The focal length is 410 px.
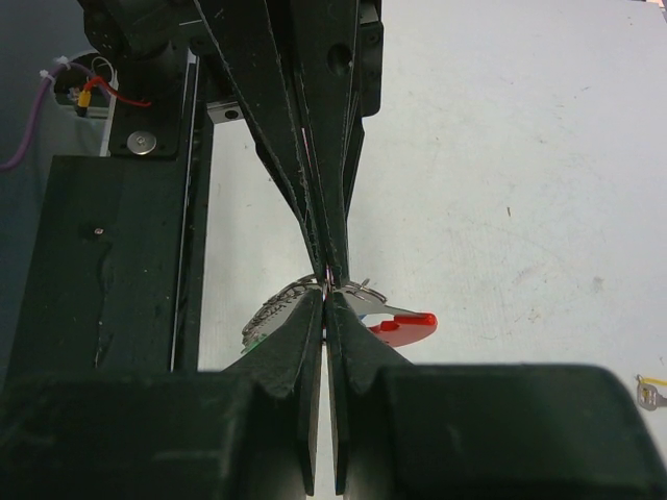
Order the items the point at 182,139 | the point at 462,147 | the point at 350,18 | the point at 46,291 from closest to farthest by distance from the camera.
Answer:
the point at 350,18, the point at 46,291, the point at 182,139, the point at 462,147

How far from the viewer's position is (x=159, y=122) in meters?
0.448

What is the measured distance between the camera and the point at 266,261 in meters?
0.418

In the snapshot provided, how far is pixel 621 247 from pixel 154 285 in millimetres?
531

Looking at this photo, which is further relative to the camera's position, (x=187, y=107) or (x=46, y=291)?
(x=187, y=107)

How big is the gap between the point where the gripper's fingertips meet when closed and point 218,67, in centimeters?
10.5

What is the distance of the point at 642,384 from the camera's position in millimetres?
431

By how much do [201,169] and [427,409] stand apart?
451mm

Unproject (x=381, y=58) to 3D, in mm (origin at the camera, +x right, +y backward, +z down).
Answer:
(21, -166, -77)

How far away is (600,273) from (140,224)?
1.681ft

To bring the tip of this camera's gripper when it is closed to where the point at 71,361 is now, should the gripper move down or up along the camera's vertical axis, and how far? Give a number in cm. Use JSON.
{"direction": "down", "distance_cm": 8.1}

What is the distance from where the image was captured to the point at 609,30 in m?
0.628

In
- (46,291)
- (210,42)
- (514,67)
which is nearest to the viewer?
(210,42)

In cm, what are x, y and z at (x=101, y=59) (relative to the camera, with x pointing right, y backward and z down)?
(-26.6, -46.9, -21.8)

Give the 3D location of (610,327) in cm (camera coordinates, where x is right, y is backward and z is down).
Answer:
(31.0, -45.1, 8.8)

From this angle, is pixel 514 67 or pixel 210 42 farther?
pixel 514 67

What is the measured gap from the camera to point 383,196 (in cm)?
46.6

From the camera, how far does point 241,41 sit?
0.122m

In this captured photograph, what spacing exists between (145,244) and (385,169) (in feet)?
0.894

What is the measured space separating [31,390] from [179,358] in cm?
37.2

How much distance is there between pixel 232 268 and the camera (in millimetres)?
411

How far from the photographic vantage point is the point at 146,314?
38.1 centimetres

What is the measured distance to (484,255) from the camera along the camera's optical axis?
45.9 centimetres

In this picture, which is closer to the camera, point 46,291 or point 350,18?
point 350,18

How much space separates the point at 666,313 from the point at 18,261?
688 mm

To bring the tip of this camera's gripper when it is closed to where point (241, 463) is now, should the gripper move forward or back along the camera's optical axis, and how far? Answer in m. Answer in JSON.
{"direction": "back", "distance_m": 0.111}

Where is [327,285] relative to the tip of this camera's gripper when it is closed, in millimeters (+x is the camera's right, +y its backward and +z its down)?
(2, -5, -5)
